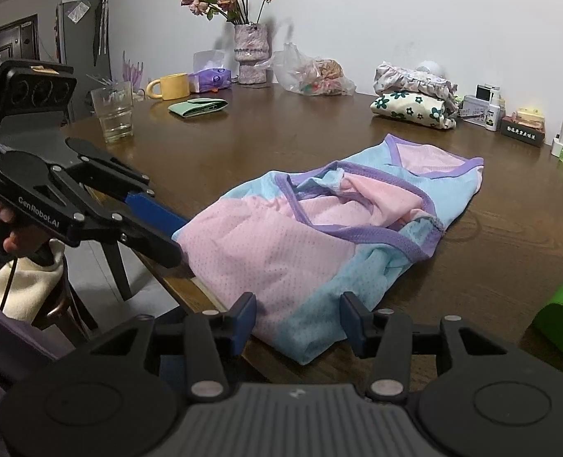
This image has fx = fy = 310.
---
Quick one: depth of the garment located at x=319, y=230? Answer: About 187 millimetres
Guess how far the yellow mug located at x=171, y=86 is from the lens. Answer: About 874 millimetres
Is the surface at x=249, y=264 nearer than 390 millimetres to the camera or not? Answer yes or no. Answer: Yes
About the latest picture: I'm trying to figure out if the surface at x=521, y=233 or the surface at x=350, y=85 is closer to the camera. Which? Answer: The surface at x=521, y=233
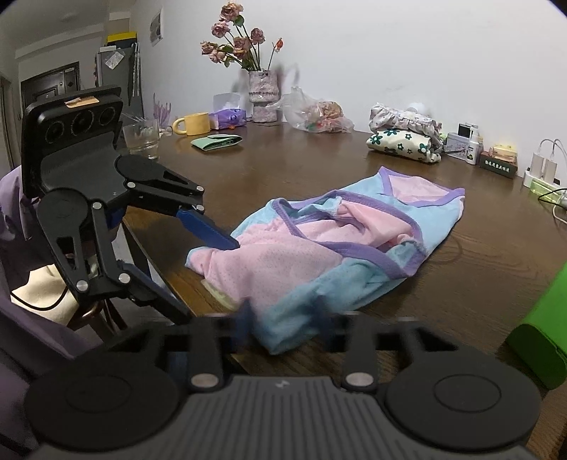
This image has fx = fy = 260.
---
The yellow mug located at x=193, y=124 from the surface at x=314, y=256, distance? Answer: About 912 millimetres
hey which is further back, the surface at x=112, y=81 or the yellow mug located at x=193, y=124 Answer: The surface at x=112, y=81
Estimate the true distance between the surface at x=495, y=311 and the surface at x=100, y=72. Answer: About 3904 millimetres
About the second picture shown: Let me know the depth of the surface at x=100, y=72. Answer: About 2216 millimetres
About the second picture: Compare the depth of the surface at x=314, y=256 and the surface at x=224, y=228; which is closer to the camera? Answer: The surface at x=314, y=256
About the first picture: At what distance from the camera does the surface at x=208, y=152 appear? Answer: About 415 millimetres
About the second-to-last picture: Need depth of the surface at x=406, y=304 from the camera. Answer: About 174 millimetres
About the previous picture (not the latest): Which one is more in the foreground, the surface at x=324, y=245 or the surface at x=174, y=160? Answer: The surface at x=324, y=245
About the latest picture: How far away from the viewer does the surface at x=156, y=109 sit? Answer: About 2353 millimetres
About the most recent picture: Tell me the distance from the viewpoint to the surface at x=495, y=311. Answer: About 154 millimetres
